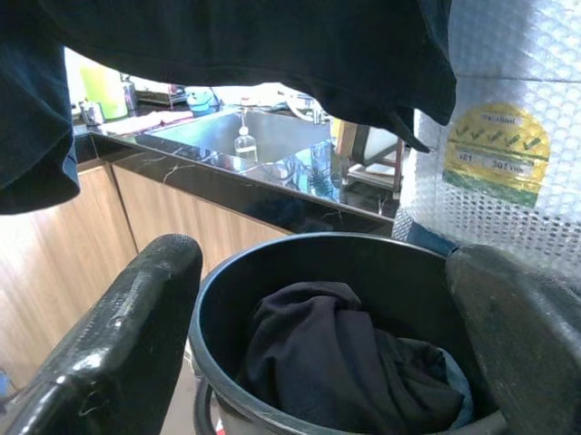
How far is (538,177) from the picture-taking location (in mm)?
299

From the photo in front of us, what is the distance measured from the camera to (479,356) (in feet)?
0.279

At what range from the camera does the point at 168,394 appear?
0.078 meters

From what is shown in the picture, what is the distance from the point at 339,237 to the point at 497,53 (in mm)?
255

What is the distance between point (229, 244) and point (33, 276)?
2.248ft

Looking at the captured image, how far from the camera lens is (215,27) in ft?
0.807

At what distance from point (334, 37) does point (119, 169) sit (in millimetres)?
1085

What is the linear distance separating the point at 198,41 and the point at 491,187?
27.8cm

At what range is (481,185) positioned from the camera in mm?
338

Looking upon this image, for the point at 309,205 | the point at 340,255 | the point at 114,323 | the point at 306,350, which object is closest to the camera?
the point at 114,323

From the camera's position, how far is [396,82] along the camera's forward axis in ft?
0.752

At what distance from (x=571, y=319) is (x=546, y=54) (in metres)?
0.281

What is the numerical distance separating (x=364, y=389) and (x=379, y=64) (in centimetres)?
24.8

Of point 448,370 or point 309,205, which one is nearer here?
point 448,370

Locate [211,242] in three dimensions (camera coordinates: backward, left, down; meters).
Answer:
(-0.956, 0.217, 0.064)

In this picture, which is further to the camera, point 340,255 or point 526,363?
point 340,255

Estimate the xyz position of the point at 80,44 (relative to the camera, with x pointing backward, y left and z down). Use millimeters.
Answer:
(-285, 169, -138)

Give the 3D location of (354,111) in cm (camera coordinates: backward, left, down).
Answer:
(-26.8, -4.5, -7.9)

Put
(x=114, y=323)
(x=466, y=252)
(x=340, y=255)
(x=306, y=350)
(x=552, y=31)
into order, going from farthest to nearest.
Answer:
(x=340, y=255)
(x=306, y=350)
(x=552, y=31)
(x=466, y=252)
(x=114, y=323)

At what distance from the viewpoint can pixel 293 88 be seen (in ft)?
0.911

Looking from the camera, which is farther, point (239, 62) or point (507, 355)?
point (239, 62)

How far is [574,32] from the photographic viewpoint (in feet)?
0.817

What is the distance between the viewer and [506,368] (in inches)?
2.94
